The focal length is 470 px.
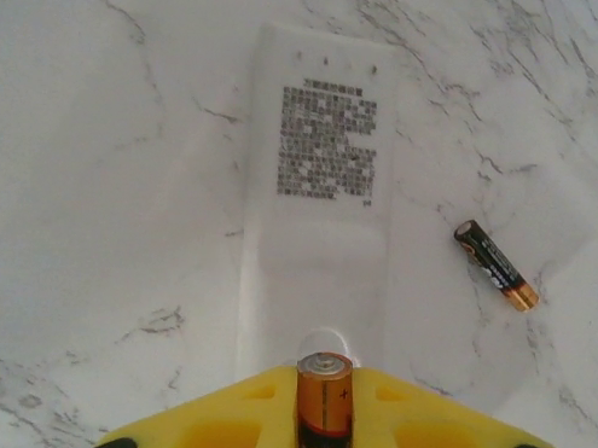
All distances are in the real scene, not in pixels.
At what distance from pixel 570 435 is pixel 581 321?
0.163ft

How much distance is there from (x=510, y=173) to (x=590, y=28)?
80 millimetres

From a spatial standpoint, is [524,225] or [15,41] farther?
[524,225]

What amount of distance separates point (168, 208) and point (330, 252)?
5.5cm

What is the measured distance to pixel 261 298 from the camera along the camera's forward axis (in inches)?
5.63

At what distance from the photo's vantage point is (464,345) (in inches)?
7.20

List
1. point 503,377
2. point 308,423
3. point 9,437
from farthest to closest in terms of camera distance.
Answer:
1. point 503,377
2. point 9,437
3. point 308,423

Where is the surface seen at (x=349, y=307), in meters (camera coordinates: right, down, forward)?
(0.016, 0.027, 0.150)

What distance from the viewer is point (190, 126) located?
0.159 m

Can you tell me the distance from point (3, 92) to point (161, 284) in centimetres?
7.4

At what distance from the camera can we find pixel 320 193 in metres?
0.150

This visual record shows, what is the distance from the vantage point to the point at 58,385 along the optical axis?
0.145 metres

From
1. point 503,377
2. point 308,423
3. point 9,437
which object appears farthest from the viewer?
point 503,377

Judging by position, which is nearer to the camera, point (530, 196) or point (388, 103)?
point (388, 103)

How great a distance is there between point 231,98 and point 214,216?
41mm

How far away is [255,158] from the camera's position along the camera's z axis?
15.0 cm

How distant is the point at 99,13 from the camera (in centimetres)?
15.4

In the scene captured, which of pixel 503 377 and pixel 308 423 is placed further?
pixel 503 377

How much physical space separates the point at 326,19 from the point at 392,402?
0.144m

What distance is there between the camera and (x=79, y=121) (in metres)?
0.151

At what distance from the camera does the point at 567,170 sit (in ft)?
0.657

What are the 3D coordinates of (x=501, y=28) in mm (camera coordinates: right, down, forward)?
(84, -81, 195)

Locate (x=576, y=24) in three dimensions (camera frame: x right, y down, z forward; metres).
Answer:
(0.123, -0.088, 0.206)
